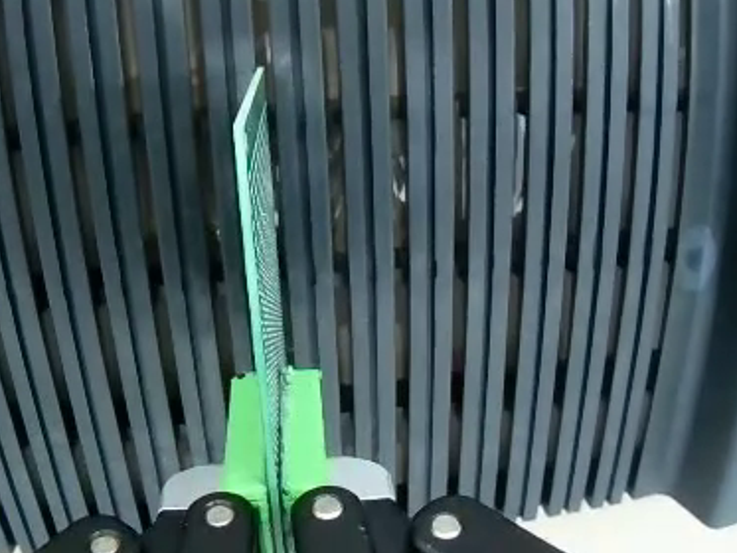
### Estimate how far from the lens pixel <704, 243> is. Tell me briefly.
Roughly 189 millimeters from the viewpoint.

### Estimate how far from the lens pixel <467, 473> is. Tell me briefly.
Roughly 210 millimeters from the viewpoint.

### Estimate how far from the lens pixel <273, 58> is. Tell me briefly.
Roughly 160 millimeters from the viewpoint.

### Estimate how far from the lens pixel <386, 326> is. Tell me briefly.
Roughly 187 millimeters from the viewpoint.

